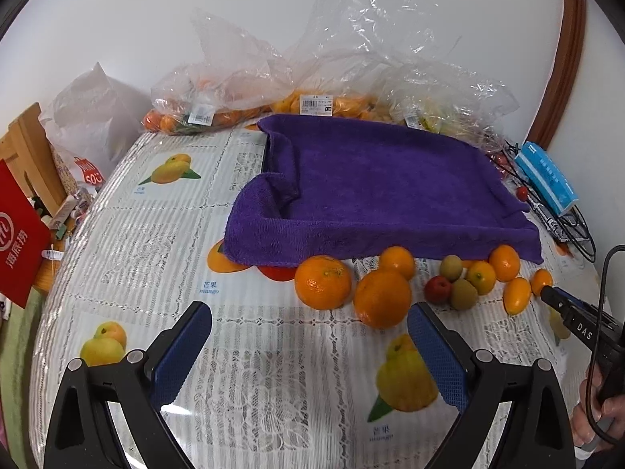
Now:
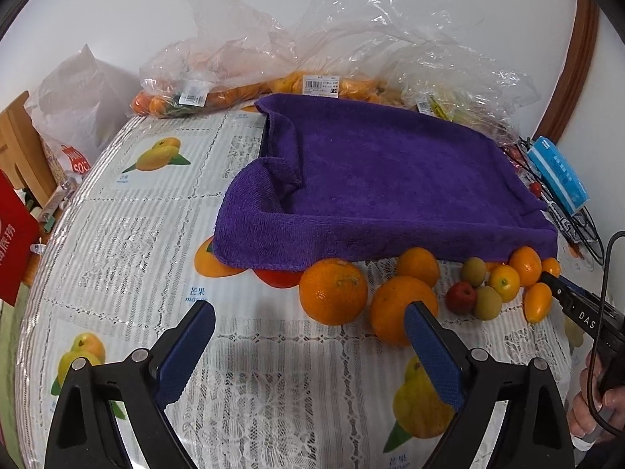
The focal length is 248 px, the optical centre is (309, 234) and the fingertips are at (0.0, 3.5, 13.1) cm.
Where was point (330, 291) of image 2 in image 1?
[319, 280]
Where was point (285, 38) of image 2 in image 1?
[282, 64]
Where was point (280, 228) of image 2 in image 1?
[279, 231]
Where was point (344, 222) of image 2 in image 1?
[331, 225]
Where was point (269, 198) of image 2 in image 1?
[270, 207]
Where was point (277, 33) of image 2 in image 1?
[275, 60]
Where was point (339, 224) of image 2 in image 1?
[327, 227]
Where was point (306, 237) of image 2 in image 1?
[300, 238]
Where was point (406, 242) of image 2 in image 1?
[387, 242]
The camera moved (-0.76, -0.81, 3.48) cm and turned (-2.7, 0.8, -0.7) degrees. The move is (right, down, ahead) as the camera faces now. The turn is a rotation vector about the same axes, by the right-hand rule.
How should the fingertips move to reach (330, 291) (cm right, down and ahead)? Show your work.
Match in image 1: (319, 280)
Lens distortion: small
With the camera's turn undone = (319, 280) rotated by (2.7, -0.8, 0.7) degrees = (315, 268)
Disparity in y = 268 − 291 = -23 px
Pixels from centre = 268 − 234 = 34 px
Depth = (focal length × move down − pixels from centre × move ahead) ÷ disparity = (248 × (-0.81) − 34 × 3.48) ÷ (-23) = (-200.88 − 118.32) ÷ (-23) = -319.2 ÷ (-23) = 13.9 cm
Right of the camera = (x − centre x) × depth ÷ focal length = (330 − 309) × 13.9 ÷ 248 = 1.2 cm
Down from the camera = (y − centre y) × depth ÷ focal length = (291 − 234) × 13.9 ÷ 248 = 3.2 cm
Offset = (right, down, depth) − fingertips = (1.2, 3.2, 13.9) − (0.0, 3.5, 13.1) = (1.2, -0.3, 0.8) cm
Between the fingers? maybe
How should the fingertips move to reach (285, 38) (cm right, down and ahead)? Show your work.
Match in image 1: (282, 64)
Lens distortion: too large to triangulate
Depth by eye ≈ 20.6 cm
Right of the camera ≈ -2.6 cm
Down from the camera ≈ -21.3 cm
Offset = (right, down, depth) − fingertips = (-2.6, -21.3, 20.6) − (0.0, 3.5, 13.1) = (-2.6, -24.8, 7.5) cm
Between the fingers? no
